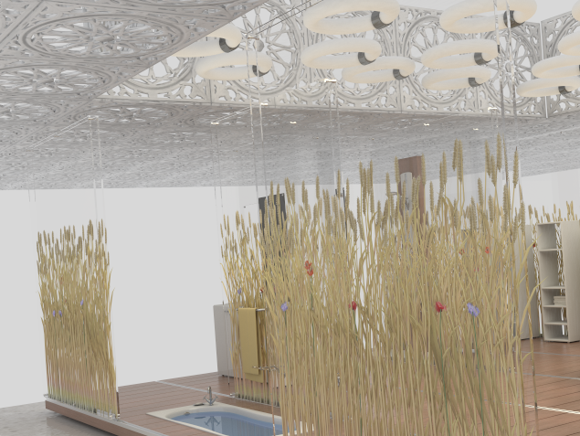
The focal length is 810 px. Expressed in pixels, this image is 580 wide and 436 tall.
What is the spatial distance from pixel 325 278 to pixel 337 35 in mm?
1231

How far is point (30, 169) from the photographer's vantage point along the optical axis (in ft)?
26.9

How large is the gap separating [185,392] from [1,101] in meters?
3.30

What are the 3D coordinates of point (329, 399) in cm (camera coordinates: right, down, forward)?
(21, 96, 427)

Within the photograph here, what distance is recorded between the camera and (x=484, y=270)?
11.2 feet

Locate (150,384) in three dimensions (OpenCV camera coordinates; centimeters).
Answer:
(-153, 182, 869)

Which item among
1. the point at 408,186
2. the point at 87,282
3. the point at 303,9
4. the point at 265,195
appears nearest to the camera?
the point at 408,186

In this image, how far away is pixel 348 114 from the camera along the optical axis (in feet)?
13.4

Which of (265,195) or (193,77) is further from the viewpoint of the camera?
(193,77)

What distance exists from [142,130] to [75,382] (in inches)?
116

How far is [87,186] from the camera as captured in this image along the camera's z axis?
6943 millimetres

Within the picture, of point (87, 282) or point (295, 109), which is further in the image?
point (87, 282)

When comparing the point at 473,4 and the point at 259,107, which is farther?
the point at 259,107

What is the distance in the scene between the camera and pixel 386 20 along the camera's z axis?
3.84 metres

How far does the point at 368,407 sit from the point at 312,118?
1512mm

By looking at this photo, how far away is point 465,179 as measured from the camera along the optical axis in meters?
3.48

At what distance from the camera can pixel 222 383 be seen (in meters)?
8.45

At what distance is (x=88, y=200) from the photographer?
22.8 feet

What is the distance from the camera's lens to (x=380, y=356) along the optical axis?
3.93m

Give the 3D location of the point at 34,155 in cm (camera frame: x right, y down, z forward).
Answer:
(-259, -63, 809)

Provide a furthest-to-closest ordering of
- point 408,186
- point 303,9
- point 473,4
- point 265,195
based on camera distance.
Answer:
point 265,195 > point 303,9 > point 408,186 > point 473,4

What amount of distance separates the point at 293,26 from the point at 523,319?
6.65 ft

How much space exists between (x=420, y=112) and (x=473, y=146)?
346 mm
